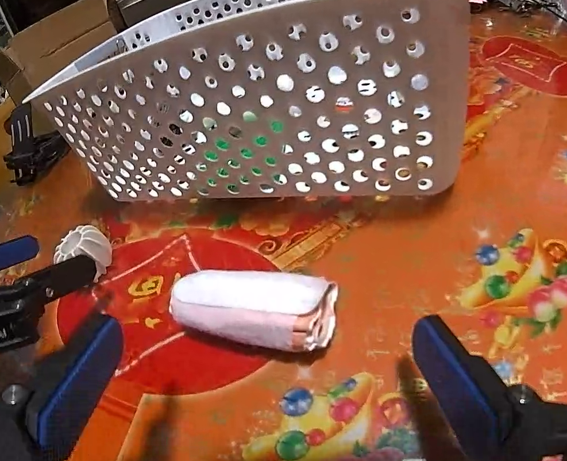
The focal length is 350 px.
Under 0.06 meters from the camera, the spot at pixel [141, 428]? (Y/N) N.
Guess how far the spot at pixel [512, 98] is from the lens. 248 millimeters.
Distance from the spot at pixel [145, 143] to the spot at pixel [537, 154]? 263 millimeters.
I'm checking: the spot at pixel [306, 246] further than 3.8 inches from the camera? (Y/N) Y.
